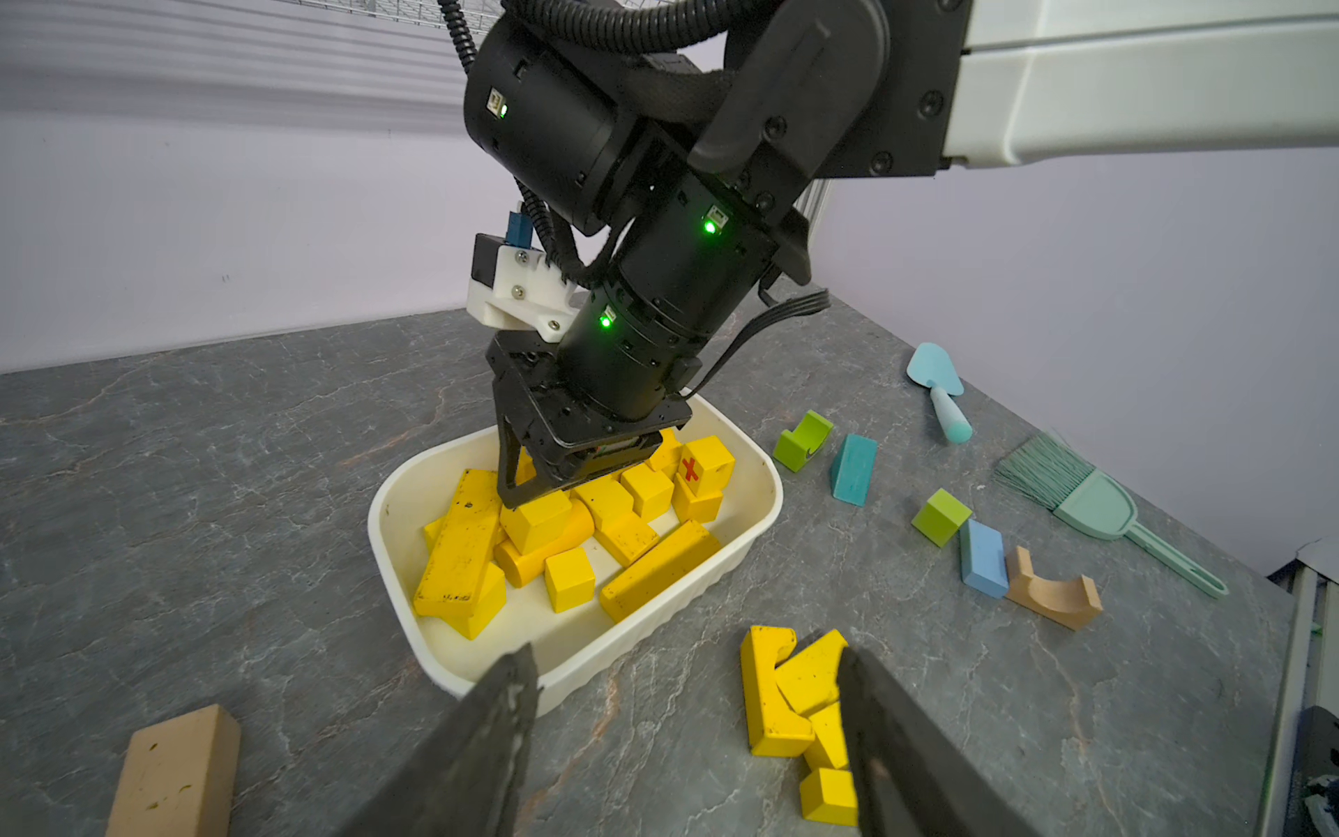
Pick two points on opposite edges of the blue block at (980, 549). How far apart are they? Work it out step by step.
Actual span ≈ 6.1 cm
Edge pixels: (977, 520), (986, 594)
Span in the image = √((986 - 977)² + (594 - 520)²) = 75 px
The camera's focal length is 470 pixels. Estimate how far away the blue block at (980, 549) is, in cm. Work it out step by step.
Depth = focal length · actual span / span in the image = 470 · 6.1 / 75 = 38.2 cm
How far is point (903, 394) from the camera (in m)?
0.590
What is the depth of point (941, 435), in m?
0.535
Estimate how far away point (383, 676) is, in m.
0.263
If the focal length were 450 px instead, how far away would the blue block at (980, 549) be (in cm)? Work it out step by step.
Depth = focal length · actual span / span in the image = 450 · 6.1 / 75 = 36.6 cm
